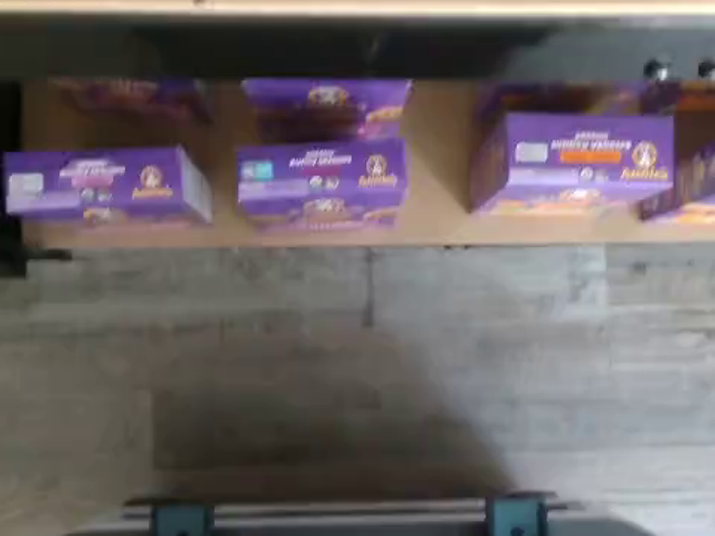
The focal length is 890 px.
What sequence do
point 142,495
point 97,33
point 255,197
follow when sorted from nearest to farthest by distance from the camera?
point 97,33, point 255,197, point 142,495

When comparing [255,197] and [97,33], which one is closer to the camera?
[97,33]

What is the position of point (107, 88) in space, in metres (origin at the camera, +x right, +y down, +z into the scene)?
(-0.229, -0.164, 0.836)

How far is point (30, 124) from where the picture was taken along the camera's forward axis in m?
0.944

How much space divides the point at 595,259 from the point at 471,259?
140 mm

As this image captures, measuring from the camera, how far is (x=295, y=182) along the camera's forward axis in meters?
0.726

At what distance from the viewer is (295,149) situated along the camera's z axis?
72.9 cm

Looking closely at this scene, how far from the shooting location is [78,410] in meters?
0.986

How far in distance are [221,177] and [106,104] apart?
0.433 ft

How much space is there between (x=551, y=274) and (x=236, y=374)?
1.216 feet

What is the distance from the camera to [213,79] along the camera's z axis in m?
0.342

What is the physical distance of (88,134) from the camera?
3.108ft

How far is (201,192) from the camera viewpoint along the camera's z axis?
85.0 cm

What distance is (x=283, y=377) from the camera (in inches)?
39.09

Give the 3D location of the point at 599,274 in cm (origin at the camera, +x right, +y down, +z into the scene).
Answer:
(27.3, 0.8, 100.9)

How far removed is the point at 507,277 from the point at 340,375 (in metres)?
0.218

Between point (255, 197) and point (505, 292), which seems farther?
point (505, 292)

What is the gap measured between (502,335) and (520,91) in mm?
298

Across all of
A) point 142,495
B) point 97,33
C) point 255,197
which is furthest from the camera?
point 142,495

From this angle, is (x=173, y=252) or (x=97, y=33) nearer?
(x=97, y=33)

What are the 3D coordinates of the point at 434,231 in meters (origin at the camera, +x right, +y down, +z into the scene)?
(0.080, -0.038, 0.938)

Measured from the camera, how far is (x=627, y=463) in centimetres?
99.2

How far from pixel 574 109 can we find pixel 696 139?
15.5 centimetres
